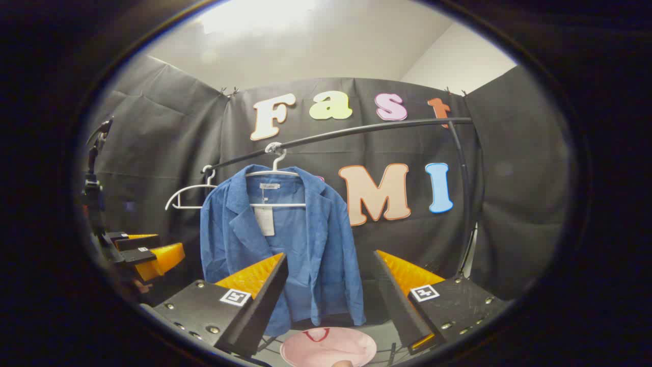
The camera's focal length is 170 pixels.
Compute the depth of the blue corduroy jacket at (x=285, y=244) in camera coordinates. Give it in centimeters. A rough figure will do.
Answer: 42
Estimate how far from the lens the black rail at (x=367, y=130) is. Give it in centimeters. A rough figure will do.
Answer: 34
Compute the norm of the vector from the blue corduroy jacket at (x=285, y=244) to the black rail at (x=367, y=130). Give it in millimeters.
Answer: 398
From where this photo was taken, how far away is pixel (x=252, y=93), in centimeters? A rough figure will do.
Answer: 83
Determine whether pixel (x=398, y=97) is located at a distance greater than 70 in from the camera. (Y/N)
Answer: N.
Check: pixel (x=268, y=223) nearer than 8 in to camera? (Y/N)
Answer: N.
